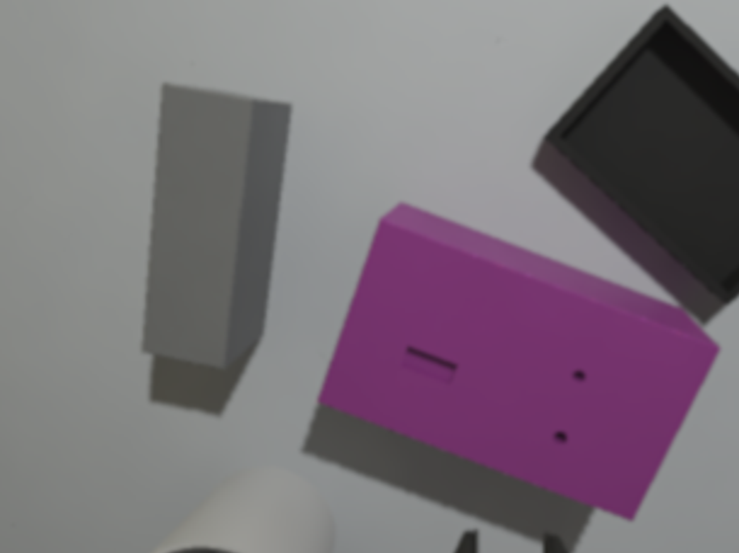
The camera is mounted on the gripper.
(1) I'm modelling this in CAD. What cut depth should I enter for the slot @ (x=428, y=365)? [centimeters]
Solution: 0.5 cm
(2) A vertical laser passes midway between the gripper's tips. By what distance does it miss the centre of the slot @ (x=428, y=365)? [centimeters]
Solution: 3.3 cm
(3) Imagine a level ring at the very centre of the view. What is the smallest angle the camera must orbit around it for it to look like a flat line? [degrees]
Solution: 74°
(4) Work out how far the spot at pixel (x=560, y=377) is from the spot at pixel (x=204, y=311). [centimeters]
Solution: 15.5 cm
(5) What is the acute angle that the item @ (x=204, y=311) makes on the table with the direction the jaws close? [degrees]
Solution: 80°
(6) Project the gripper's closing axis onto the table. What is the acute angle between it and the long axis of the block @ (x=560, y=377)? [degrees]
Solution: 19°
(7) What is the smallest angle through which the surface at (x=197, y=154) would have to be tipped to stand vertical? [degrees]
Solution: 90°
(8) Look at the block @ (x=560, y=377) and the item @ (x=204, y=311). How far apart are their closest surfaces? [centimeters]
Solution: 4.5 cm
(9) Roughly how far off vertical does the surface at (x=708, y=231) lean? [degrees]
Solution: 90°
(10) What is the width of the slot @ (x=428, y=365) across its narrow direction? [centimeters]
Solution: 1.0 cm
